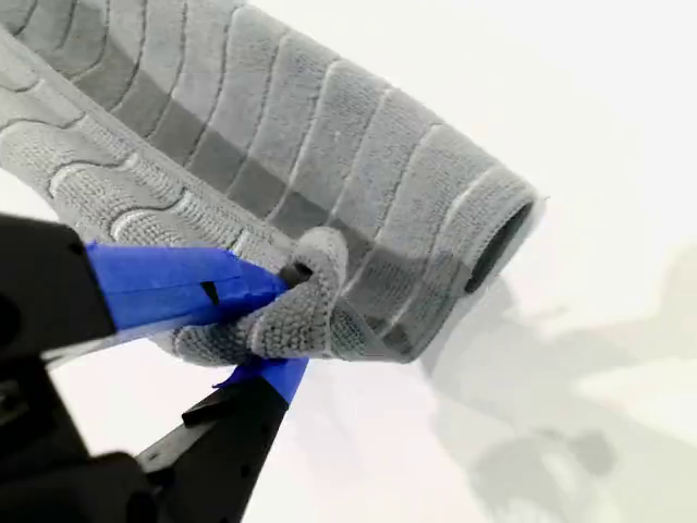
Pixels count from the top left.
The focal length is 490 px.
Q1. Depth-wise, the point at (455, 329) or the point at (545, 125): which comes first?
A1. the point at (545, 125)

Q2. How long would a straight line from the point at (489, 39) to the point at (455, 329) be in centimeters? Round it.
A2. 11 cm

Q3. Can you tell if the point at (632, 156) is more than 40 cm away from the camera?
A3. nope

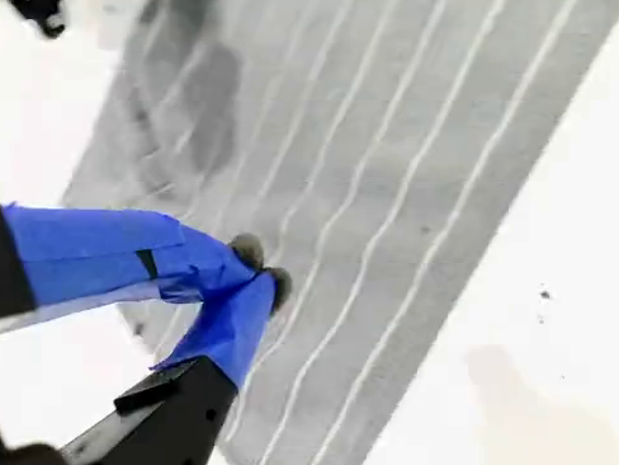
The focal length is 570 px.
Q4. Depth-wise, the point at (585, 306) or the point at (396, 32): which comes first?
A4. the point at (585, 306)

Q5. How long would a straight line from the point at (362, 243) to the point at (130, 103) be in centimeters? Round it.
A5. 26 cm

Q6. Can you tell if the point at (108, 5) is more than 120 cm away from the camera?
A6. nope

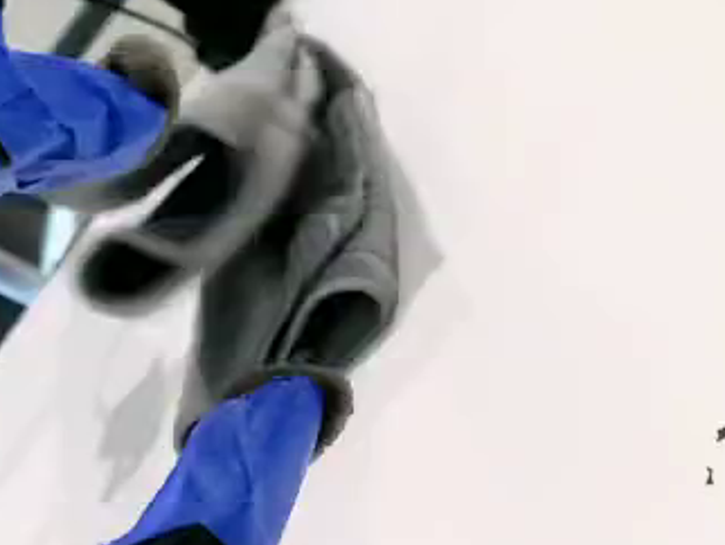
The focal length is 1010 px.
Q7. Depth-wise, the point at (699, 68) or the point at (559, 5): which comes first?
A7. the point at (699, 68)

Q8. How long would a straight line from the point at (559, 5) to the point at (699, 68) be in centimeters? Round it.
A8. 9 cm

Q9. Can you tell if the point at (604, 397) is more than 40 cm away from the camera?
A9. nope

